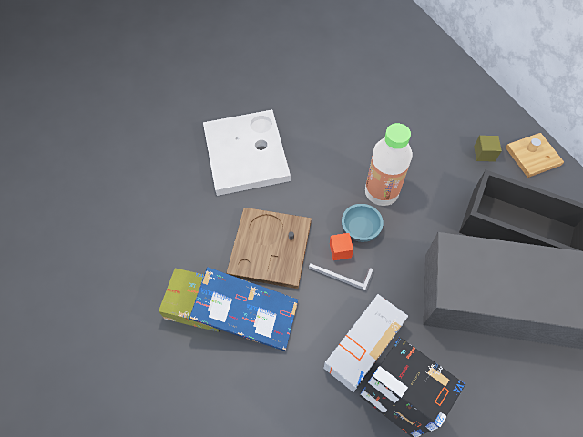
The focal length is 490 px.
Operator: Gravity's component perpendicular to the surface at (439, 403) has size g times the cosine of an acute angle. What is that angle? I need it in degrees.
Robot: approximately 0°
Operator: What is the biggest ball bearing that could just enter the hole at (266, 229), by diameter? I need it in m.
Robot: approximately 0.049 m
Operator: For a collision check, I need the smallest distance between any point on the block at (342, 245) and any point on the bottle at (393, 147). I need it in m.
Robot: approximately 0.074 m
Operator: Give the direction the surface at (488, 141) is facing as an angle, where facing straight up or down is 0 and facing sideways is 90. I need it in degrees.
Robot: approximately 0°
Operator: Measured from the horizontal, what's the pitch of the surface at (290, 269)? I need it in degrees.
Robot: approximately 0°
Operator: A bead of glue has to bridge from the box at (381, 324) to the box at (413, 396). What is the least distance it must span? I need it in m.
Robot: approximately 0.007 m
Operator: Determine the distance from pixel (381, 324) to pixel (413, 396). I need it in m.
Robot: approximately 0.133 m
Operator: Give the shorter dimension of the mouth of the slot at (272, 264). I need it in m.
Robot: approximately 0.010 m
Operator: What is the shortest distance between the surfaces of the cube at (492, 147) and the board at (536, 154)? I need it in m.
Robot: approximately 0.020 m
